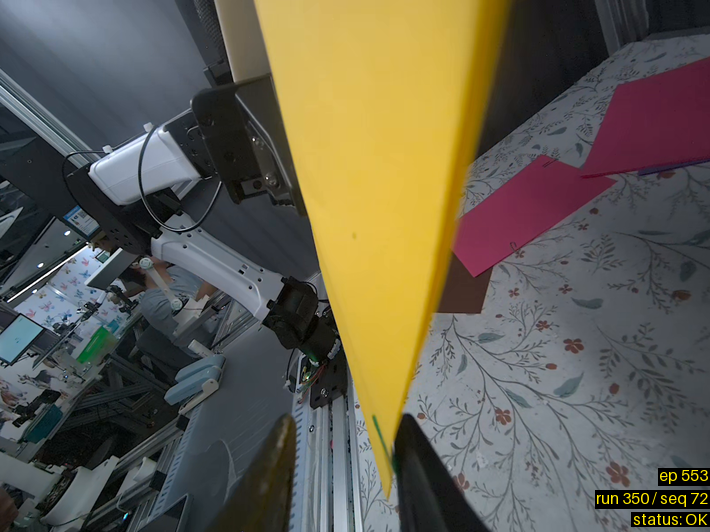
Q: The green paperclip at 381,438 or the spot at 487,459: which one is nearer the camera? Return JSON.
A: {"answer": "green paperclip at 381,438"}
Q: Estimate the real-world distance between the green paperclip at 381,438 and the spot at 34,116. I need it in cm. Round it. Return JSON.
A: {"answer_cm": 88}
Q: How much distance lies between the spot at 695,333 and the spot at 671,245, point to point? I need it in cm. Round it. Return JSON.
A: {"answer_cm": 9}
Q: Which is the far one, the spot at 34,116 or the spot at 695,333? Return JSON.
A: {"answer": "spot at 34,116"}
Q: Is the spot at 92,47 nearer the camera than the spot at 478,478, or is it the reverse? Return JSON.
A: {"answer": "spot at 478,478"}
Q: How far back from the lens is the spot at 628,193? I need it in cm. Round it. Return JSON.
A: {"answer_cm": 37}
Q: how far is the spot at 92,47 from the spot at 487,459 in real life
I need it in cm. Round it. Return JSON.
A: {"answer_cm": 89}
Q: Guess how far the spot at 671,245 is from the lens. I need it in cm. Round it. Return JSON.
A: {"answer_cm": 30}
